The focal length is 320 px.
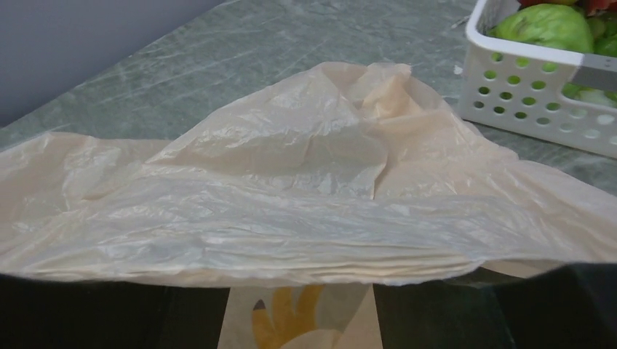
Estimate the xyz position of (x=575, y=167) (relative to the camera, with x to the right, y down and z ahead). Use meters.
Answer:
(0.189, -0.004, 0.226)

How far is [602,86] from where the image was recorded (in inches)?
6.82

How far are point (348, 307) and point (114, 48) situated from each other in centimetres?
45.2

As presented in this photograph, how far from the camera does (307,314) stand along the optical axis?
0.659 feet

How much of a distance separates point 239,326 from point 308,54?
0.898 feet

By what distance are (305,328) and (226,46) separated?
329 mm

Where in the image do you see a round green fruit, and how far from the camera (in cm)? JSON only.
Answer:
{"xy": [549, 25], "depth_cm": 20.1}

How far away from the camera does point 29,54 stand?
0.378 metres

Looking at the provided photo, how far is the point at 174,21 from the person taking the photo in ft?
1.482

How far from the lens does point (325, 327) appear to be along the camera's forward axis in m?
0.195

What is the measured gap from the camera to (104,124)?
1.130 feet

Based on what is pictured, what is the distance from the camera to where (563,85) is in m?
0.192

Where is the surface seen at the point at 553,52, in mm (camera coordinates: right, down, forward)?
(136, -68, 177)

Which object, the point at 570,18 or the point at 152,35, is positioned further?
the point at 152,35

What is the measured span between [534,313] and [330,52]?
1.108 ft

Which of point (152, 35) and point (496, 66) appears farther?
point (152, 35)

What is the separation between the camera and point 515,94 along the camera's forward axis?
0.217m

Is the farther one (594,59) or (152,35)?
(152,35)
